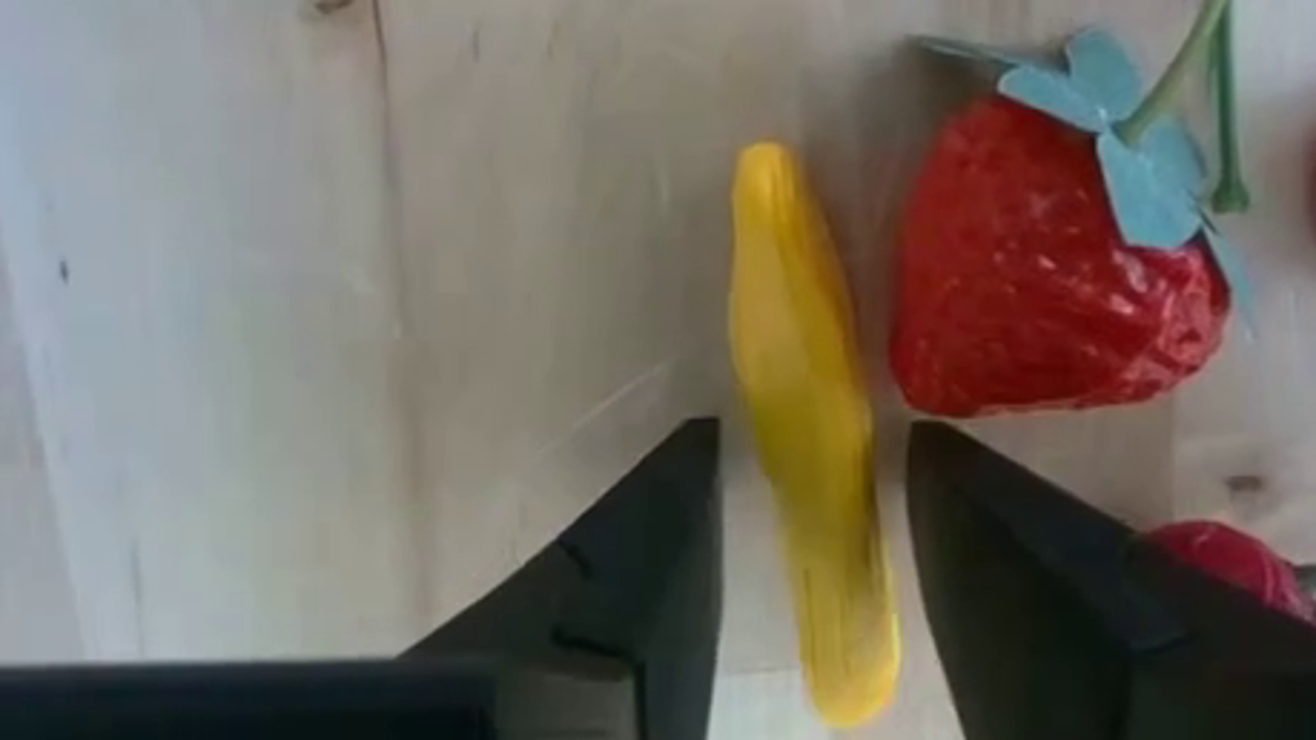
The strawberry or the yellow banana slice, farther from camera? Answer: yellow banana slice
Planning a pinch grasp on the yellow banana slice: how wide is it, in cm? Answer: 1.3
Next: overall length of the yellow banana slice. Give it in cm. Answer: 6.7
